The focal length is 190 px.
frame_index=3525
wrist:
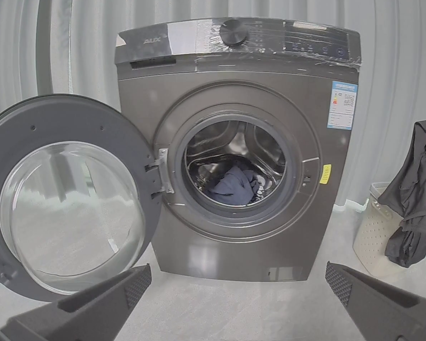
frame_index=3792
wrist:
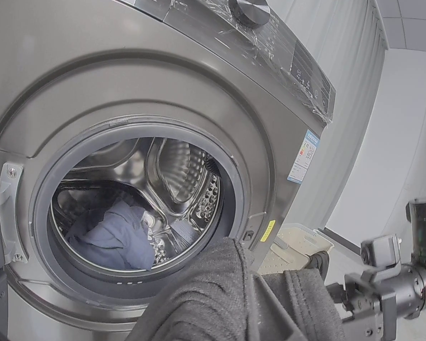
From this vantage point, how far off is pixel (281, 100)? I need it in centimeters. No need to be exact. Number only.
28
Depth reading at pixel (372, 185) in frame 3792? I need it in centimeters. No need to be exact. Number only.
176
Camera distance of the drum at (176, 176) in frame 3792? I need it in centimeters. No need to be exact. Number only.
59
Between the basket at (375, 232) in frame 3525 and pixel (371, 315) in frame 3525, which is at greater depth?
basket at (375, 232) in frame 3525
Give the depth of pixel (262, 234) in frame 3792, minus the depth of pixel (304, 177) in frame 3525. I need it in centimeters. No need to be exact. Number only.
-7
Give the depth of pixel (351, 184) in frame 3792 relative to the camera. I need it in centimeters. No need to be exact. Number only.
198
